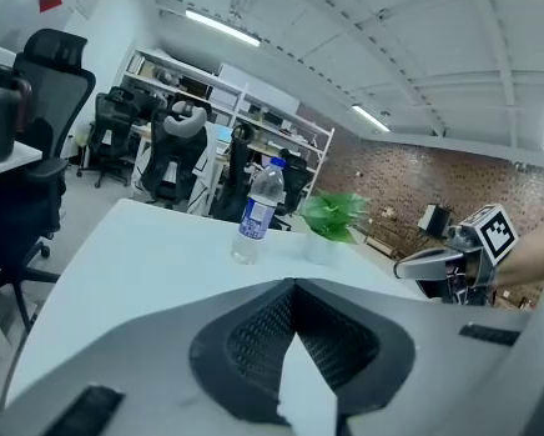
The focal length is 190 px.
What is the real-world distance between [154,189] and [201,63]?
3701 mm

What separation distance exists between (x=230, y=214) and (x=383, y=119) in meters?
4.497

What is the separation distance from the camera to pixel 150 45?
2.347 metres

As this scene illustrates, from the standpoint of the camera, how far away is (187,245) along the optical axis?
1.305 feet

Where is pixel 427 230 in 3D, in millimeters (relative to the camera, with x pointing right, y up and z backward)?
(2434, -299, -2454)

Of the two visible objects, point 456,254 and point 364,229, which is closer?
point 456,254

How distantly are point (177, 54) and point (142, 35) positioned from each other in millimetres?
1148

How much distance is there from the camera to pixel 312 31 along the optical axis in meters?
1.882

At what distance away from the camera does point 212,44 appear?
2.694 meters

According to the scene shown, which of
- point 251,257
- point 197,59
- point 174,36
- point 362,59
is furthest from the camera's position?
point 197,59

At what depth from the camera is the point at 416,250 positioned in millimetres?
3181

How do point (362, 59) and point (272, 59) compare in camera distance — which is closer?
point (362, 59)

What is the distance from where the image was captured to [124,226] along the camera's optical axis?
1.143 feet

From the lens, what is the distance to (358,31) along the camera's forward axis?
150.9 cm

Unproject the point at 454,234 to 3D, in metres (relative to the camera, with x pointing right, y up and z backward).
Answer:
(0.304, -0.042, -0.239)

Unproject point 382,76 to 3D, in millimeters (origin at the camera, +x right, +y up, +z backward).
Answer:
(1852, 2315, -2266)

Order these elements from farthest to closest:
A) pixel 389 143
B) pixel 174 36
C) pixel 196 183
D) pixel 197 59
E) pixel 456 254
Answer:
1. pixel 389 143
2. pixel 197 59
3. pixel 174 36
4. pixel 196 183
5. pixel 456 254

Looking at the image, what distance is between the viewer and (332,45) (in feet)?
6.664

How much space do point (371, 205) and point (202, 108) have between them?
4366 mm

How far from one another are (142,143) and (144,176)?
699 millimetres

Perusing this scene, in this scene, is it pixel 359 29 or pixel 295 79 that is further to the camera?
pixel 295 79

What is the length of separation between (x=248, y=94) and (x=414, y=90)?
293.2cm

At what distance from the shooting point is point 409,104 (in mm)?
2641
